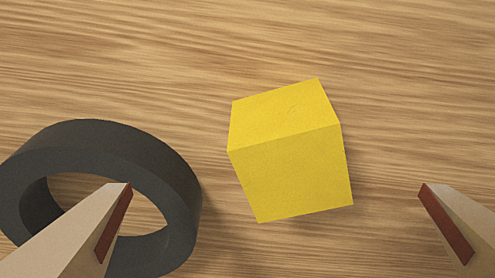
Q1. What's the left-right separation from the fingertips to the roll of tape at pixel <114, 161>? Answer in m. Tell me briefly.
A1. About 0.07 metres left, I think.

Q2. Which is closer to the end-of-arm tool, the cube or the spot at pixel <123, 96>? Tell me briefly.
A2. Should be the cube.

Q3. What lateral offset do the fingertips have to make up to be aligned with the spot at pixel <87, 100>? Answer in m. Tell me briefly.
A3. Close to 0.09 metres left.

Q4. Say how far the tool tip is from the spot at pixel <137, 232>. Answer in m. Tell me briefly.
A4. Around 0.13 metres, I'd say.

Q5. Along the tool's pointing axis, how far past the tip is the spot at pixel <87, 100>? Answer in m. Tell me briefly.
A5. 0.05 metres ahead.

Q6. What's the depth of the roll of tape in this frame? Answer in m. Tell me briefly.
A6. Estimated at 0.13 metres.

